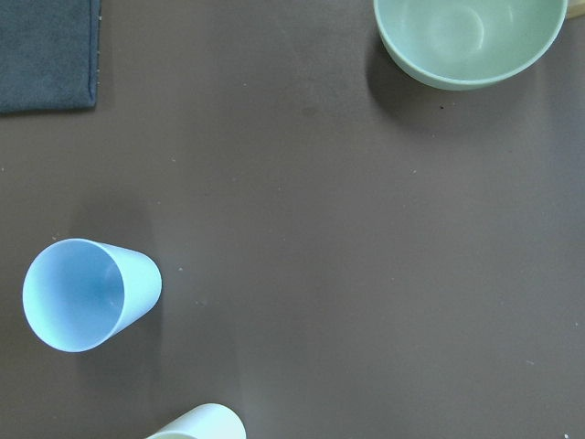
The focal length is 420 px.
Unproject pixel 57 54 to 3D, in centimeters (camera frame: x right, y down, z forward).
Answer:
(-21.5, -14.9, 38.3)

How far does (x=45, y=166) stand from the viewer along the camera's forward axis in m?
0.387

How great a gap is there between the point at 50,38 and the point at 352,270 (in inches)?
13.49

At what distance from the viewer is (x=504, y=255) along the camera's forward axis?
0.339 metres

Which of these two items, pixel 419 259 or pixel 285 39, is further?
pixel 285 39

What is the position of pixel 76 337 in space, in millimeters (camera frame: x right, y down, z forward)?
(-157, 86, 304)

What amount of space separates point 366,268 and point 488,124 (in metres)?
0.155

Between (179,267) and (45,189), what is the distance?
0.481ft

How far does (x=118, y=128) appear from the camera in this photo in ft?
1.254

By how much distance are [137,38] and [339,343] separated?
325 millimetres

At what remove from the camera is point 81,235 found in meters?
0.379

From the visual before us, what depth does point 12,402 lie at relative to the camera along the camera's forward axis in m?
0.374

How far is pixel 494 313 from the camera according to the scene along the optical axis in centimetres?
33.6

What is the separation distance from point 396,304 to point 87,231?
277 mm

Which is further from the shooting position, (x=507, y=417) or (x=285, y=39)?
(x=285, y=39)

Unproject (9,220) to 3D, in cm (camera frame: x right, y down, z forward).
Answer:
(-26.1, 0.2, 38.8)

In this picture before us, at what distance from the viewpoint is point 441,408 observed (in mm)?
335

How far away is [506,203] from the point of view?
1.121 ft

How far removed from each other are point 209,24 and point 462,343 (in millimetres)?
348

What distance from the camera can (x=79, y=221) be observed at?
38.0 centimetres

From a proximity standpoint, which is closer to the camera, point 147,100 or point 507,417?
point 507,417
